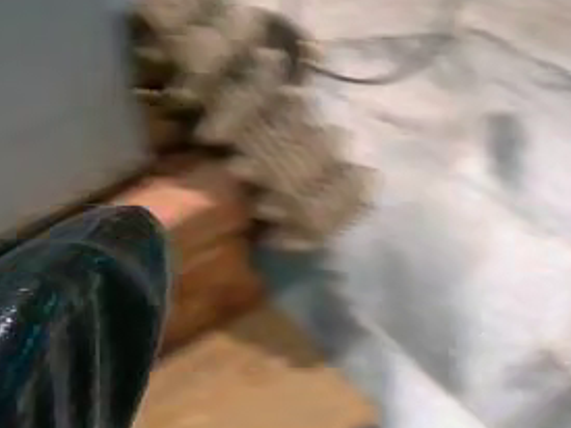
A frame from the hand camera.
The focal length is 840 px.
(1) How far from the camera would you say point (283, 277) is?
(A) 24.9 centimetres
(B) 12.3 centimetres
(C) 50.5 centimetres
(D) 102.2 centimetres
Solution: (D) 102.2 centimetres
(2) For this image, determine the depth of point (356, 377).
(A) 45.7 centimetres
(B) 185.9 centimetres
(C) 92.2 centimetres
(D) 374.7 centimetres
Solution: (C) 92.2 centimetres
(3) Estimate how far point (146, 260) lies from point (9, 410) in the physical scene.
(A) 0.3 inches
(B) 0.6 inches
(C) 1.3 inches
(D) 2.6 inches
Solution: (C) 1.3 inches
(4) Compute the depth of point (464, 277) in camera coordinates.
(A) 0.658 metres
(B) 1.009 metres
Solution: (B) 1.009 metres
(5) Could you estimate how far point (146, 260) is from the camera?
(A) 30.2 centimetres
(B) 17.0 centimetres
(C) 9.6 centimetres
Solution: (C) 9.6 centimetres
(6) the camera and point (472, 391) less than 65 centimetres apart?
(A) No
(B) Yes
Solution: (A) No
